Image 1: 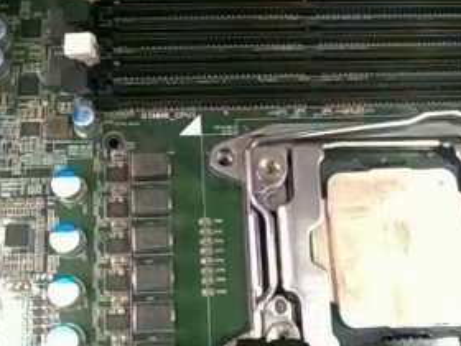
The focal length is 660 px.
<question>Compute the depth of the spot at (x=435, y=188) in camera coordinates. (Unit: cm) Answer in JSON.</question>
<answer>{"result_cm": 18.7}</answer>
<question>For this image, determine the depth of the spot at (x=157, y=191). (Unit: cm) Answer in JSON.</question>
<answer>{"result_cm": 18.2}</answer>
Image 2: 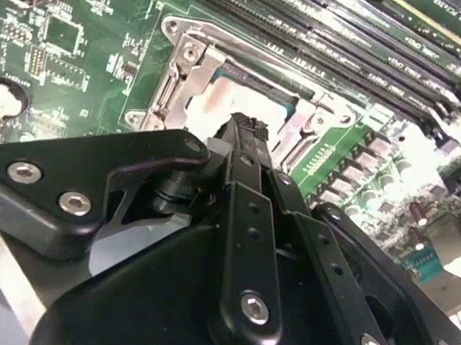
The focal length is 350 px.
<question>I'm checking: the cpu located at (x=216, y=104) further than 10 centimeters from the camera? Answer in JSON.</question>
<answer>{"result": true}</answer>
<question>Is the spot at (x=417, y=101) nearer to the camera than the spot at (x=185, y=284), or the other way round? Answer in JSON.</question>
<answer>{"result": "spot at (x=185, y=284)"}</answer>
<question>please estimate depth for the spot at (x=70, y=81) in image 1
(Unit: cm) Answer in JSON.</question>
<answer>{"result_cm": 17.5}</answer>
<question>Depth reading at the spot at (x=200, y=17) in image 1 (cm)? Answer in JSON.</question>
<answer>{"result_cm": 20.1}</answer>
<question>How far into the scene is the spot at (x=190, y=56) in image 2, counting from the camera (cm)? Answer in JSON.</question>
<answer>{"result_cm": 15.5}</answer>
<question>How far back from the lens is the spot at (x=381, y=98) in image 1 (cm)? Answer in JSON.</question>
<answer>{"result_cm": 19.9}</answer>
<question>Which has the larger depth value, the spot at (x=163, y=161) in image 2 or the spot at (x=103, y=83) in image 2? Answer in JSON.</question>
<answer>{"result": "spot at (x=103, y=83) in image 2"}</answer>
